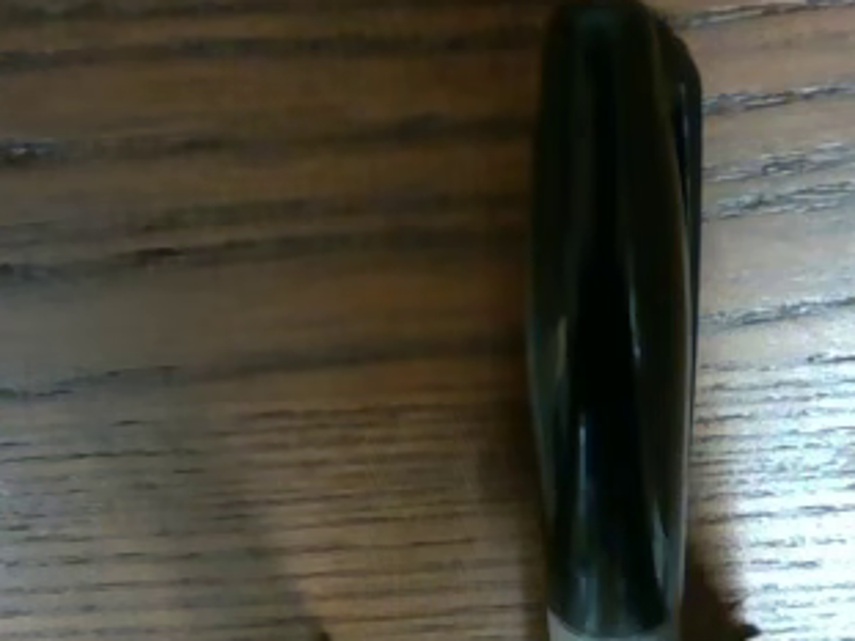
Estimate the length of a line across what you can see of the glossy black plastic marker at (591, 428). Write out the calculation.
Physical size ≈ 1.3 cm
Edges: (533, 426), (689, 432)
Apparent size = √((689 - 533)² + (432 - 426)²) = 156 px
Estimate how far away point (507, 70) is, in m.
0.068
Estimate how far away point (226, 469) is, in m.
0.084
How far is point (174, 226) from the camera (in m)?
0.073
